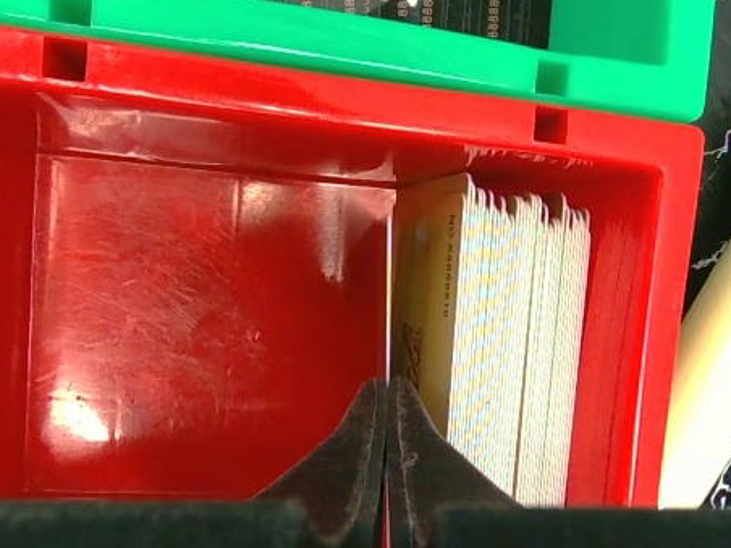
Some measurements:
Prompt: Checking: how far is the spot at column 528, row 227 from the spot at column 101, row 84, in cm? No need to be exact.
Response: I'd say 9 cm.

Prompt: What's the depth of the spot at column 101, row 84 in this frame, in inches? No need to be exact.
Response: I'd estimate 4 in.

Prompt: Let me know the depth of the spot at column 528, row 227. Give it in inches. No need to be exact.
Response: It's about 6 in away.

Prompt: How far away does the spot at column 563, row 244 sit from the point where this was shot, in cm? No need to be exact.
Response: Close to 15 cm.

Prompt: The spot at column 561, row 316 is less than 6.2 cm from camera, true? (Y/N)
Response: N.

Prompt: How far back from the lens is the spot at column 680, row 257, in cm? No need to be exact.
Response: It's 13 cm away.

